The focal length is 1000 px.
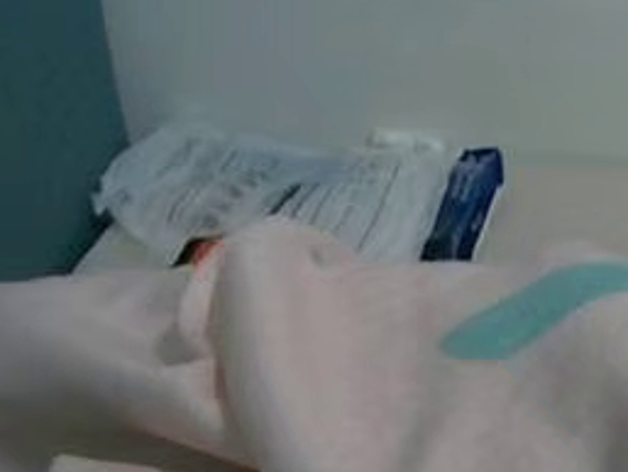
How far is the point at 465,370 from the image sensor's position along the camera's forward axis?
103 mm

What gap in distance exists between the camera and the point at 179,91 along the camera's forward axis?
913 mm

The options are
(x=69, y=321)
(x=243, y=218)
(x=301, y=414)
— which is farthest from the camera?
(x=243, y=218)

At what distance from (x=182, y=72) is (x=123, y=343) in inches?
31.29

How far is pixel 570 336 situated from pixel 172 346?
4.8 cm

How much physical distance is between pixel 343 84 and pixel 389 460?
2.631 ft

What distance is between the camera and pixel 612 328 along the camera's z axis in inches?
3.95

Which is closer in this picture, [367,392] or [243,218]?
[367,392]

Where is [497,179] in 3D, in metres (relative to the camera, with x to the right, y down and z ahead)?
(0.151, -0.047, 0.821)

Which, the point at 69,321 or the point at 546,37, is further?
the point at 546,37

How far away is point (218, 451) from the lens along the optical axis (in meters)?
0.106

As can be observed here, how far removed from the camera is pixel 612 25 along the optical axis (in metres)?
0.806

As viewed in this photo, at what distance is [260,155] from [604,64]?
30.4 centimetres

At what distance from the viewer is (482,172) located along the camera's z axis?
0.823m

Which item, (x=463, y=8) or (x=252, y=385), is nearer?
(x=252, y=385)

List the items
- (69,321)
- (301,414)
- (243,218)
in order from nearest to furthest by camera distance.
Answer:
(301,414)
(69,321)
(243,218)

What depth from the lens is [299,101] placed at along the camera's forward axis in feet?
2.932

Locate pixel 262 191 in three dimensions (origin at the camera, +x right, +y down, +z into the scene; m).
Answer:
(-0.039, -0.035, 0.853)

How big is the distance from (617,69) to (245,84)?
1.038 ft

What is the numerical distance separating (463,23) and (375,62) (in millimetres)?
82

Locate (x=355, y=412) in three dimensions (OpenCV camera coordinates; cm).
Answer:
(0.4, 1.8, 10.0)

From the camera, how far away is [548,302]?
0.113 m

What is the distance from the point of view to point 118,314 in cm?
13.5
